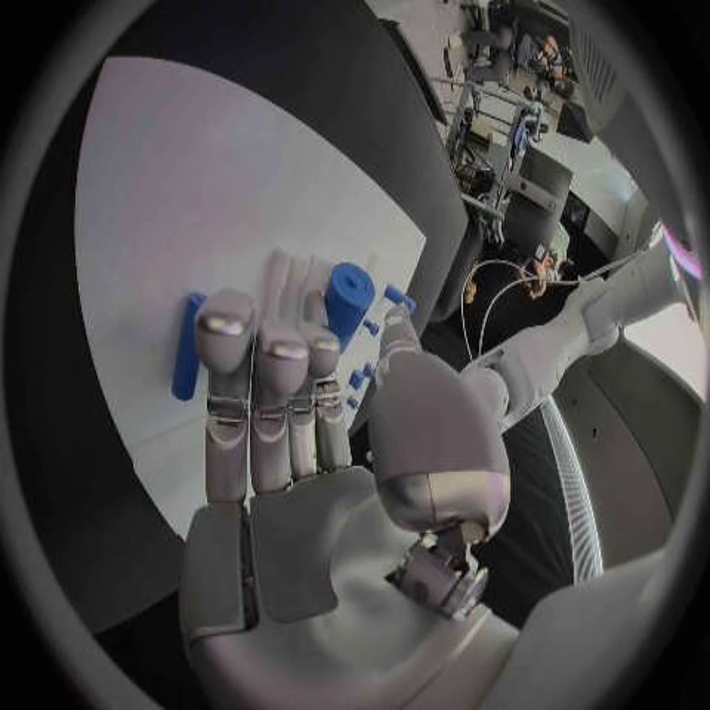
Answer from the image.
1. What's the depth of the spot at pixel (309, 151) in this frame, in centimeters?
~9.9 centimeters
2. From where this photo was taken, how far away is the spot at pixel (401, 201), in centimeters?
~20.0 centimeters
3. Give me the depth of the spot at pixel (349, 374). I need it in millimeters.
~304 millimeters
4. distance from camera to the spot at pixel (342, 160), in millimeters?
~119 millimeters
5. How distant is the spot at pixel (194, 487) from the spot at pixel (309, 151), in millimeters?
~247 millimeters
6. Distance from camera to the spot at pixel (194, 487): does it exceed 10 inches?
no
